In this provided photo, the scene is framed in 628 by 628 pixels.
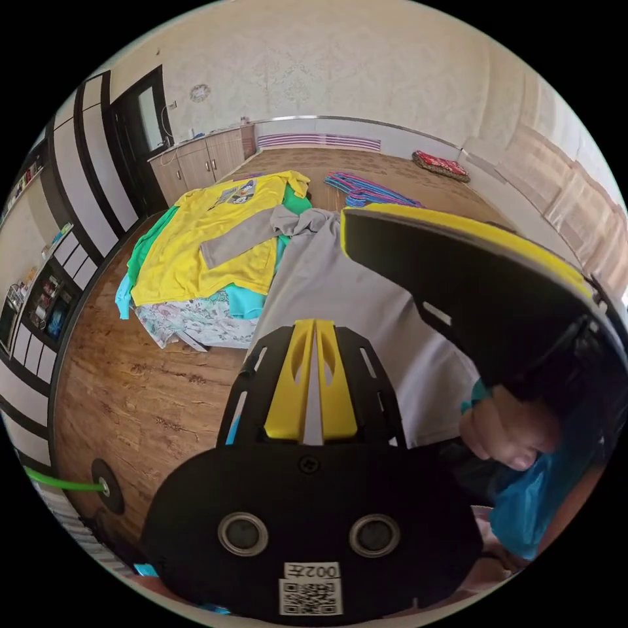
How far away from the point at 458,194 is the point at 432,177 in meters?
0.324

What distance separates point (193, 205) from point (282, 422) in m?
0.863

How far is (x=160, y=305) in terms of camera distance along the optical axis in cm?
43.7

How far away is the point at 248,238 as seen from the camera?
16.92 inches

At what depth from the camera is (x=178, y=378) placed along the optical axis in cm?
79.6

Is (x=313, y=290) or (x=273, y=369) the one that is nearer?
(x=273, y=369)

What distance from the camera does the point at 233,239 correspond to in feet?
1.407

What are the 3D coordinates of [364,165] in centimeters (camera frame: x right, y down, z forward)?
(34.9, -111.3, 104.6)

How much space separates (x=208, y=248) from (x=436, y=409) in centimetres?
56.4

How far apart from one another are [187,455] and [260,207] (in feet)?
3.572

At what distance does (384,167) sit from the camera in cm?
106.3

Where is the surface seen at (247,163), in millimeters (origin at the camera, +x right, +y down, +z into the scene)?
(-561, -1256, 1120)

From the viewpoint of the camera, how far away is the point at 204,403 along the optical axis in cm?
74.0

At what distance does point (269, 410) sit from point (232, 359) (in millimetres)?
910

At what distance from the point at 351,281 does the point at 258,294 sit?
0.193m

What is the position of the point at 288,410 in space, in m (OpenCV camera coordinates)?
(-0.011, 0.036, 0.068)

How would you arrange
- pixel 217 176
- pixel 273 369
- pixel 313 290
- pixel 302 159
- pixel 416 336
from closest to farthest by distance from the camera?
pixel 273 369 → pixel 416 336 → pixel 313 290 → pixel 302 159 → pixel 217 176

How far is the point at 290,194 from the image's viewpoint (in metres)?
0.549

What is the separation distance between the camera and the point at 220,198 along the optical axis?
0.596m

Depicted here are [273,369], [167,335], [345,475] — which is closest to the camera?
[345,475]

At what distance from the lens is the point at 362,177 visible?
2.834 feet

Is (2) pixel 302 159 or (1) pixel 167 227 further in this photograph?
(2) pixel 302 159

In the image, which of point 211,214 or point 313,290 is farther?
point 211,214
